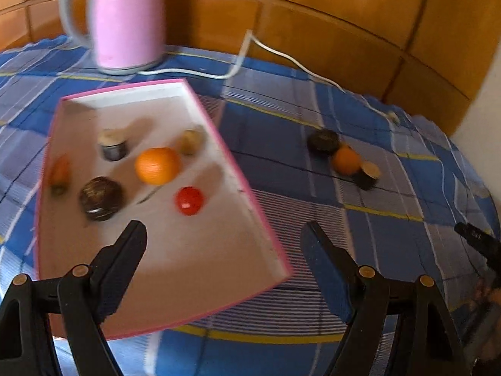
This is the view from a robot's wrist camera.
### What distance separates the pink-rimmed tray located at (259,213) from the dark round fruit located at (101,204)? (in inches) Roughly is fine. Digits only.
5

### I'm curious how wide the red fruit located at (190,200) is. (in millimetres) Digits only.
25

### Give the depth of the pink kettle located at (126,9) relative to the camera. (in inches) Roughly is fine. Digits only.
12

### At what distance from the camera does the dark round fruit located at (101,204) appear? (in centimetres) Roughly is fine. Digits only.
17

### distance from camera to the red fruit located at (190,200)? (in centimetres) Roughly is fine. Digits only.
19

